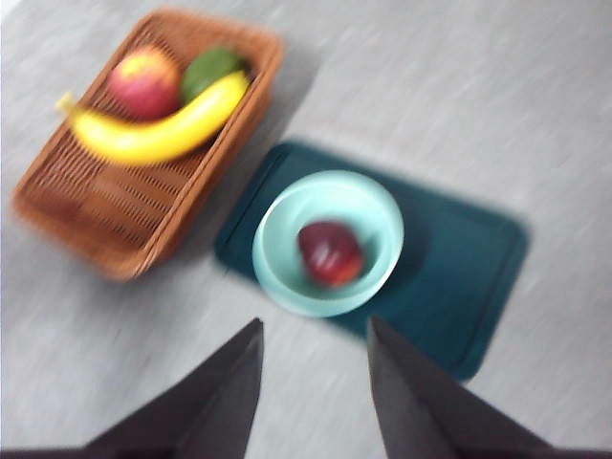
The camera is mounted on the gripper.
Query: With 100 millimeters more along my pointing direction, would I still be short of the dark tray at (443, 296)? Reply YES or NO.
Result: YES
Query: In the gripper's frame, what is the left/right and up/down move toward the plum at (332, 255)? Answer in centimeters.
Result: In the gripper frame, pointing the fingers straight at the plum at (332, 255) calls for a shift of 1.5 centimeters right and 7.4 centimeters down.
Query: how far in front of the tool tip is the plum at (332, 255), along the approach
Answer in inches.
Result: The plum at (332, 255) is 8.3 inches ahead.
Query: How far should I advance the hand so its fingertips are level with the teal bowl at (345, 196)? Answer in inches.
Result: 10.6 inches from the fingertips.
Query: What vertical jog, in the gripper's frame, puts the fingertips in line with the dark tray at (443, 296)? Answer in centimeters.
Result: The TCP, moving up or down in the end effector's frame to center on the dark tray at (443, 296), needs to go 11.8 centimeters down.
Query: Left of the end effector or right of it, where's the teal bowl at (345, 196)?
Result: Right!
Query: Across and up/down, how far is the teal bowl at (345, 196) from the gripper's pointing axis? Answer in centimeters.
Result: Move the gripper 2.9 centimeters right and 4.2 centimeters down.
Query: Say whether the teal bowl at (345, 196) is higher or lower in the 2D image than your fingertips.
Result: The teal bowl at (345, 196) is higher in the 2D image.
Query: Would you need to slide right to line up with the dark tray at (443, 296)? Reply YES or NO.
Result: YES
